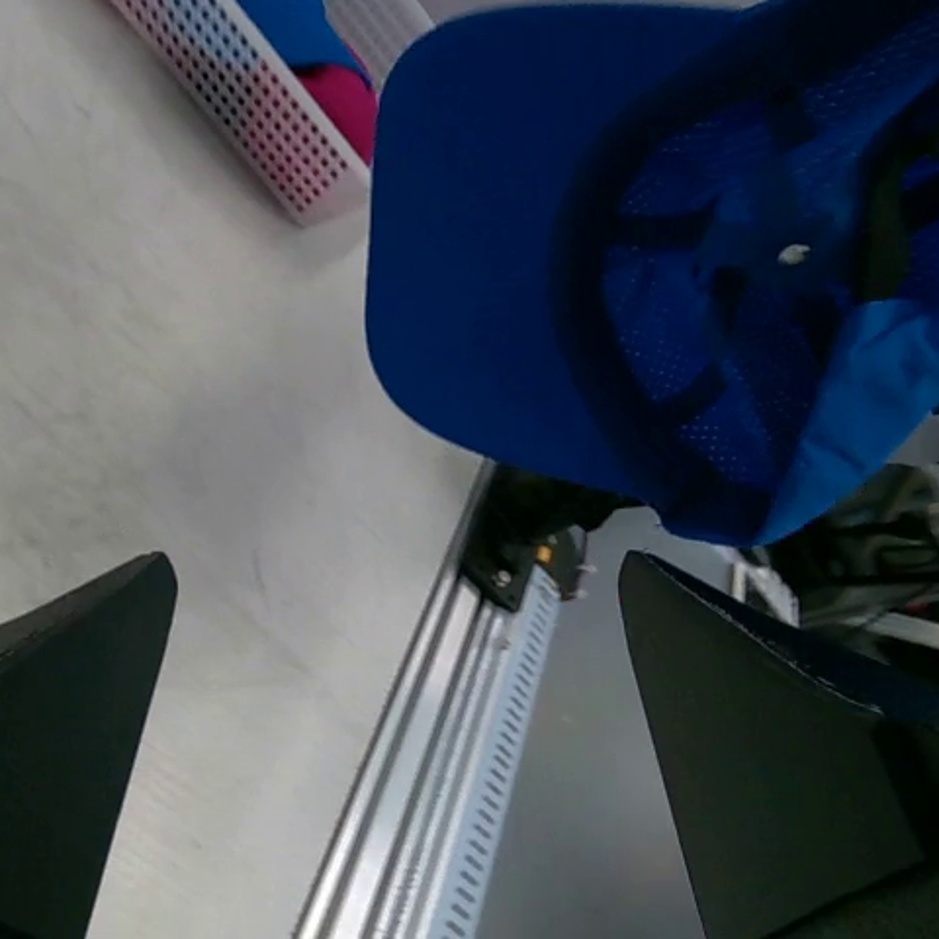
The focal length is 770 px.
fingertips to the blue hat located at (699, 351), forward component along the approach axis only?
1. 0.468 metres 2. 0.117 metres 3. 0.936 metres 4. 0.234 metres
2. 0.117 metres

Could you work out how far sideways the hand needs to shift to line up with the blue hat located at (699, 351)?
1. right by 0.102 metres 2. left by 0.102 metres
1. right by 0.102 metres

